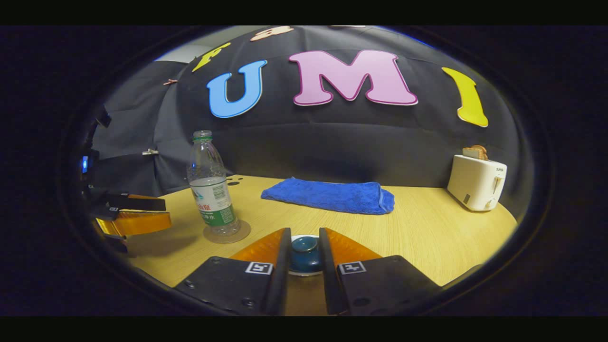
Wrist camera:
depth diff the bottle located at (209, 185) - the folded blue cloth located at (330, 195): -205 millimetres
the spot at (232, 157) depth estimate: 593 millimetres
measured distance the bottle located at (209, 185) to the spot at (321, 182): 356 millimetres
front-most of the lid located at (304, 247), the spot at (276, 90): the lid located at (304, 247)
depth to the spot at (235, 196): 413 millimetres
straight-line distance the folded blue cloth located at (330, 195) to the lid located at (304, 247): 274 millimetres
